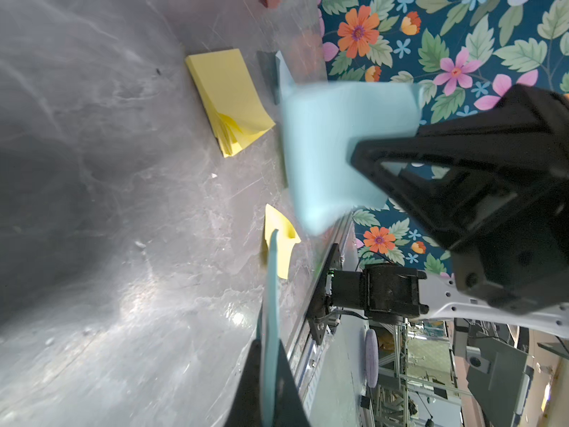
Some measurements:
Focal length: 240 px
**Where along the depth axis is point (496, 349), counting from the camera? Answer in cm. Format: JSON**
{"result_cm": 71.6}

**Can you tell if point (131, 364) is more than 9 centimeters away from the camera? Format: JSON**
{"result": true}

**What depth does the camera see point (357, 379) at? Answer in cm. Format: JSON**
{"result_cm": 68.4}

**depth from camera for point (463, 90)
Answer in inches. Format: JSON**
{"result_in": 20.8}

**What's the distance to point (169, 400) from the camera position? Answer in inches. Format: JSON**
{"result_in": 6.0}

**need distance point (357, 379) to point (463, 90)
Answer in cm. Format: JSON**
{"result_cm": 72.1}

